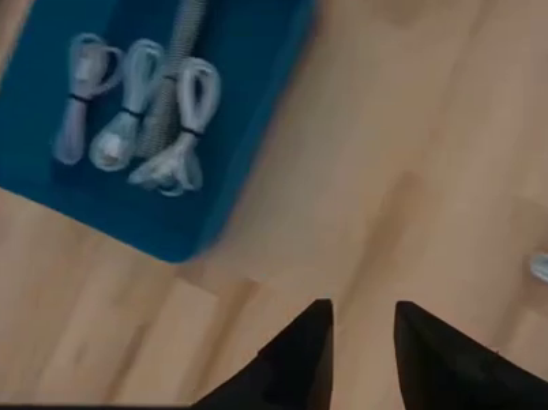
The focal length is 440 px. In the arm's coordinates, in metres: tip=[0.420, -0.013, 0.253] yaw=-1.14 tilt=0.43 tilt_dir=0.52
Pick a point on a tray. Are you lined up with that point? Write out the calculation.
Tray: pixel (254, 30)
Spot straight below the gripper: (355, 295)
Gap right in the picture ≈ -0.085 m
Gap up in the picture ≈ 0.225 m
Picture right, in the arm's axes = (cos(yaw), sin(yaw)) = (cos(-1.14), sin(-1.14)) = (0.418, -0.909)
Picture up, in the arm's axes = (-sin(yaw), cos(yaw)) = (0.909, 0.418)
Move = gap right · picture right + gap up · picture up = -0.085 · (0.418, -0.909) + 0.225 · (0.909, 0.418) = (0.169, 0.171) m
Goal = tip + move = (0.420, -0.013) + (0.169, 0.171) = (0.589, 0.158) m
Length of the move = √(0.169² + 0.171²) = 0.240 m
Lined up (within 0.02 m)? 0.240 ≥ 0.02, so no
